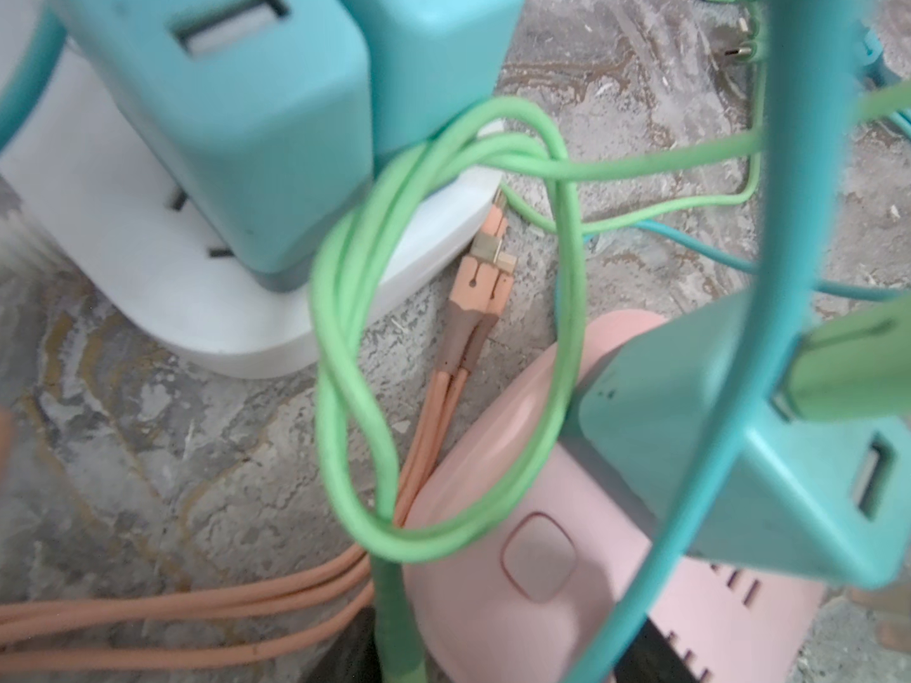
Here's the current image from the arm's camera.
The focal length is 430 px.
State whether the teal USB plug at (x=814, y=512) lies to the right or left of the white power strip at (x=95, y=188) as seen in the image. Right.
Considering only the image's vertical axis, to reach the white power strip at (x=95, y=188), which way does the button at (x=538, y=552) need to move? Up.
Judging by the image, which way, down or up, should the white power strip at (x=95, y=188) go to reach the teal USB plug at (x=814, y=512)? Down.
To keep away from the button at (x=538, y=552), should the gripper head left or head right? Left.
If a person carried the teal USB plug at (x=814, y=512) to the button at (x=538, y=552), would they be moving it farther from the camera or closer to the camera? Farther.
Would moving the gripper ahead by 5 centimetres carry its fingertips past the white power strip at (x=95, y=188)? Yes.
